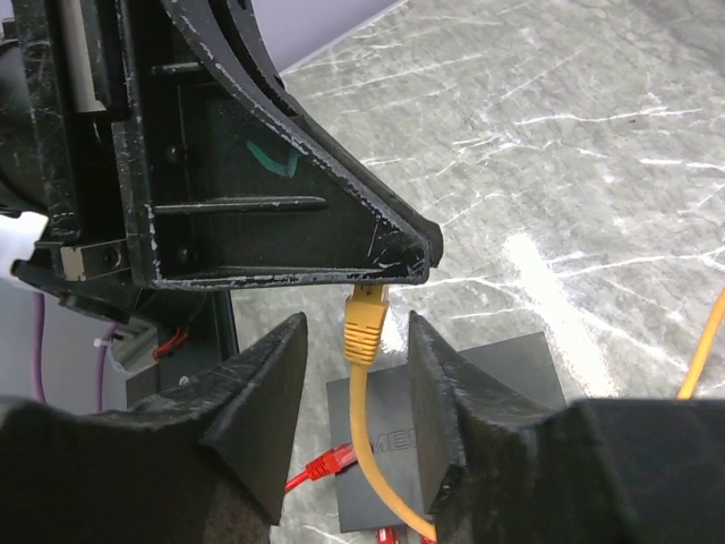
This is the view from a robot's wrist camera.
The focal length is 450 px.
> After exchanging the positions of the yellow connector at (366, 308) and the red plug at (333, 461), would the camera see the red plug as the nearer of the two?
A. yes
B. no
A.
> If the photo is trimmed a little at a time from the top, which of the red plug or the yellow connector gets cut off first?
A. the yellow connector
B. the red plug
A.
